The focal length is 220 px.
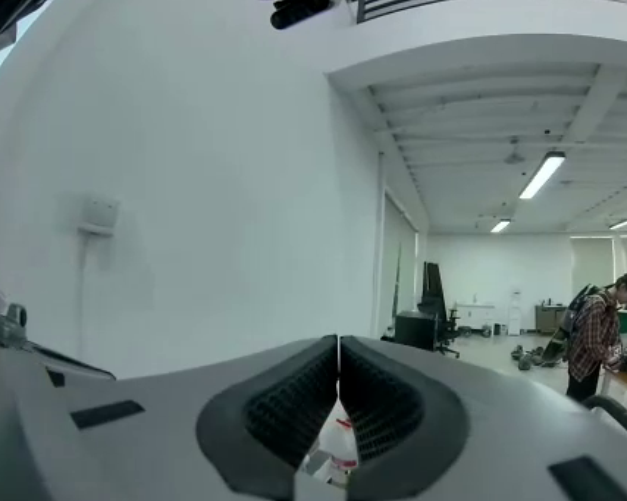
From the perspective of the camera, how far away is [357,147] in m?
1.576

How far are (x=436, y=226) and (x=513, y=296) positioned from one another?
8.232 ft

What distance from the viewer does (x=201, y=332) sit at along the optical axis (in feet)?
2.148

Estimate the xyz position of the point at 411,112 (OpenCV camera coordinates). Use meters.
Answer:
(0.841, -1.197, 1.584)

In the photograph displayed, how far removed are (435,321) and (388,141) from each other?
6.055 feet

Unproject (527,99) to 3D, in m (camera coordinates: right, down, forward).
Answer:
(1.660, -1.157, 1.017)

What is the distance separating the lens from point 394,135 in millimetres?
2010

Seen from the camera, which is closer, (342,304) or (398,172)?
(342,304)

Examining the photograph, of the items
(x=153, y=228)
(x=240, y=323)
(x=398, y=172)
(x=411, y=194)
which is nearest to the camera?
(x=153, y=228)

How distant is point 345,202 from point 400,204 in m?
2.147

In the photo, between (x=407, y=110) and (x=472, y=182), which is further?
(x=472, y=182)

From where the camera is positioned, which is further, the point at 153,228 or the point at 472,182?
the point at 472,182

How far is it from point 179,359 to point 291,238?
0.629m

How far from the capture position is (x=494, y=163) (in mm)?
2053

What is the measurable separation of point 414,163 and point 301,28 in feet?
6.931

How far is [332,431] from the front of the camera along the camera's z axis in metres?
1.217

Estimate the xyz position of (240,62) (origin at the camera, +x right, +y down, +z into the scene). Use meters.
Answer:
(-0.302, -0.707, 0.663)

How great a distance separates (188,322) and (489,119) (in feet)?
8.195

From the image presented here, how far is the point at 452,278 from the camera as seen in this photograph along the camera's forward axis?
4.763 m

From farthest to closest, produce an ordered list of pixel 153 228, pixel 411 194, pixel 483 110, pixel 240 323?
pixel 411 194
pixel 483 110
pixel 240 323
pixel 153 228

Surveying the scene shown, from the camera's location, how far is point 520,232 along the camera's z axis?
3.945 m

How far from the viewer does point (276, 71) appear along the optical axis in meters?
0.819

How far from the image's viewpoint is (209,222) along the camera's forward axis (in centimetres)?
66.3
